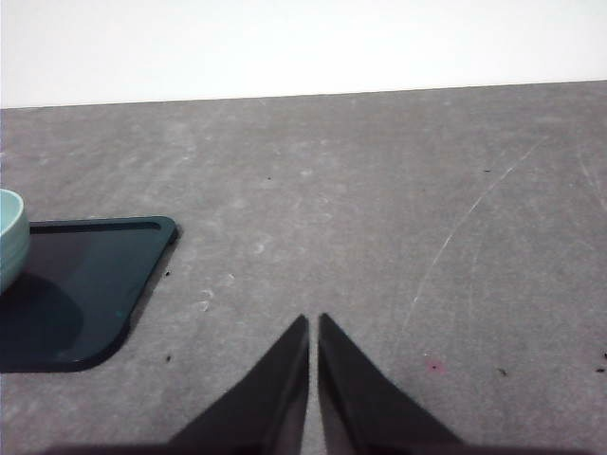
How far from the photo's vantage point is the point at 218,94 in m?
0.687

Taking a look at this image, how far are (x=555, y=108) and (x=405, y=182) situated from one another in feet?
0.944

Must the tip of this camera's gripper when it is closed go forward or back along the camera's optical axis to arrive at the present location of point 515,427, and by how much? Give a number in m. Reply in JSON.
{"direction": "forward", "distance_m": 0.087}

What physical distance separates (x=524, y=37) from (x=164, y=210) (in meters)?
0.548

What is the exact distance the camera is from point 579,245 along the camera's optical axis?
322 millimetres

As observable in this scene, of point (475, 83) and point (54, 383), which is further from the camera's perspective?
point (475, 83)

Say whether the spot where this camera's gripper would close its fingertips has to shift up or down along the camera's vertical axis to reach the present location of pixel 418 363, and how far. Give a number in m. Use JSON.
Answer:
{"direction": "down", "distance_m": 0.049}

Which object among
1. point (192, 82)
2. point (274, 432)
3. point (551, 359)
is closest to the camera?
point (274, 432)

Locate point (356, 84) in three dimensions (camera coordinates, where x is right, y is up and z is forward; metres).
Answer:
(0.070, 0.220, 0.664)

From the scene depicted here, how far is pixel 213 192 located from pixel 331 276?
0.179 m

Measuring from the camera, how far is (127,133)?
597 mm

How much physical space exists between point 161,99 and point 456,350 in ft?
2.039

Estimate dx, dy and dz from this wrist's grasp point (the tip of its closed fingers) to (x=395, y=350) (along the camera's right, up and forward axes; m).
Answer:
(0.049, -0.044, 0.131)

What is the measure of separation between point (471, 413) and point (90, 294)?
262 mm

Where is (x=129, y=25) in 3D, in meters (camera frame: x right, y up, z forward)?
(-0.271, 0.301, 0.641)

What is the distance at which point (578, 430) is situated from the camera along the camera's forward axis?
0.678ft

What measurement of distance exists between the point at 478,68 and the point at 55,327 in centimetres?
62.3

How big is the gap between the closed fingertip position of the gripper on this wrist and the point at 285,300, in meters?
0.176

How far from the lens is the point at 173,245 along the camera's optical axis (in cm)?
36.0

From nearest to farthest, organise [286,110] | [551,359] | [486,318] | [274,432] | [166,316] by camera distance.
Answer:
[274,432], [551,359], [486,318], [166,316], [286,110]

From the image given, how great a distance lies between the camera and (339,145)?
0.510 meters

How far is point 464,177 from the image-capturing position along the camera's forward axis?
1.377ft

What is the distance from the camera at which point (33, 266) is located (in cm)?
34.4

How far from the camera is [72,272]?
1.097 feet

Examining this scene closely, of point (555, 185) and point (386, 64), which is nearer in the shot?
point (555, 185)

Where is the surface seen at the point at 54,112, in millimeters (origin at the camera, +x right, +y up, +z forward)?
(-415, 185, 696)

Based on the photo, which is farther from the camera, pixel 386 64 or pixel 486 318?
pixel 386 64
